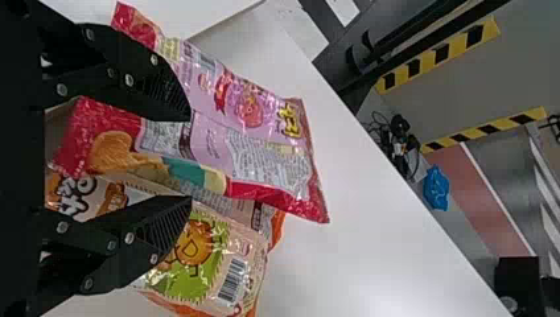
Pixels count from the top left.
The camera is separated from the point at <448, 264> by 62 cm.
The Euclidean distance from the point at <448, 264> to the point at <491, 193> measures 307 cm.
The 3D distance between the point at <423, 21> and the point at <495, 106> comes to 73 cm.
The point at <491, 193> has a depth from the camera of 305 cm.
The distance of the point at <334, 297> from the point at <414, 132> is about 211 cm.
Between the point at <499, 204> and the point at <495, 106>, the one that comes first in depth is the point at <495, 106>.
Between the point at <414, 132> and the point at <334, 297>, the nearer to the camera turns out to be the point at <334, 297>.
